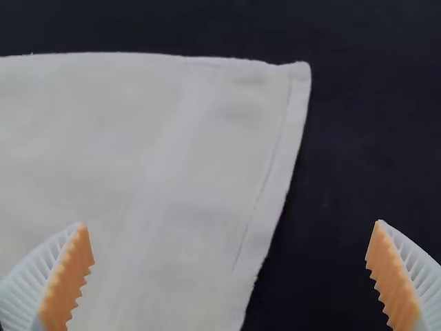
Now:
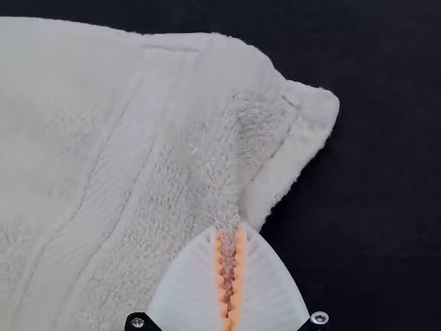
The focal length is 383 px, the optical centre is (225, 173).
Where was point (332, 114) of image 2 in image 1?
[307, 88]
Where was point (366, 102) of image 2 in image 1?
[327, 79]
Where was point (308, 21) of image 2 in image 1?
[287, 39]
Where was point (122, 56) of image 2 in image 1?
[173, 73]
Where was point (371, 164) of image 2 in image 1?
[334, 111]
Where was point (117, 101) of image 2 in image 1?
[176, 100]
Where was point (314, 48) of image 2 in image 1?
[292, 54]
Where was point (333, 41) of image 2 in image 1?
[304, 48]
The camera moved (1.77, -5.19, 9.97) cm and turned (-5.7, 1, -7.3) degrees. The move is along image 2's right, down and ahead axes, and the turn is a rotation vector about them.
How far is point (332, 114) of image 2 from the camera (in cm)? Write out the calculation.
Match in image 1: (307, 88)
Lens distortion: too large to triangulate
Depth by eye ~ 14.3 cm
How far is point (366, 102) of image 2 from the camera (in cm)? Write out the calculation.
Match in image 1: (327, 79)
Lens distortion: too large to triangulate
Depth by eye ~ 14.9 cm
